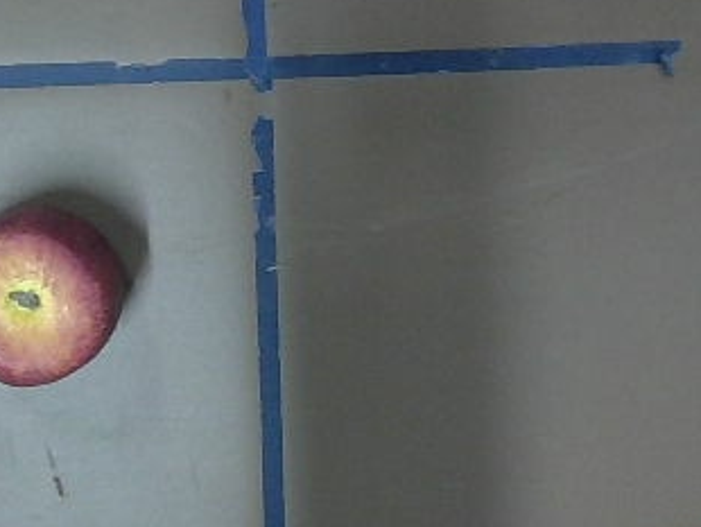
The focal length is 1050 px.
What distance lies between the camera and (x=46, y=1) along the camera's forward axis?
443 millimetres

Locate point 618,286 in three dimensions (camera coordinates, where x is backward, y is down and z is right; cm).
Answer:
(-50.0, 1.0, 12.1)

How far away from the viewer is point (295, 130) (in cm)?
46.8

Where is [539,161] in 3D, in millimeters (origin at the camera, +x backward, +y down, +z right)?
(-483, -46, 83)

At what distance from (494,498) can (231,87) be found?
0.757 ft

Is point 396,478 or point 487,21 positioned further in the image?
point 396,478

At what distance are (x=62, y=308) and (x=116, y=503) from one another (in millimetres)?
130

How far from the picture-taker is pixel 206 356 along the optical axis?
1.594 feet

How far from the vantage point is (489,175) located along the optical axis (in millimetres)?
482

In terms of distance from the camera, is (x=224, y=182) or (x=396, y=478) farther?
(x=396, y=478)

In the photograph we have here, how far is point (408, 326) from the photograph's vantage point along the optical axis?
0.493m

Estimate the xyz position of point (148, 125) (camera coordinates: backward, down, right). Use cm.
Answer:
(-46.0, -6.2, -9.0)

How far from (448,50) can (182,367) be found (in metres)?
0.188

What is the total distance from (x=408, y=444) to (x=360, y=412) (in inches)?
1.08

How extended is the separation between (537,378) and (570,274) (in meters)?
0.051

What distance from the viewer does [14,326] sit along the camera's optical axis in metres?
0.406

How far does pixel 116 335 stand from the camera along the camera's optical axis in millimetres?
479

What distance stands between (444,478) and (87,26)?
268 mm

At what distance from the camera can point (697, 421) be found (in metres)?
0.518

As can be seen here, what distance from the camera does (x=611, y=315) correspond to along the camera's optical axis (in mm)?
503

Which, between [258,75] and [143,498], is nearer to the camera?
[258,75]
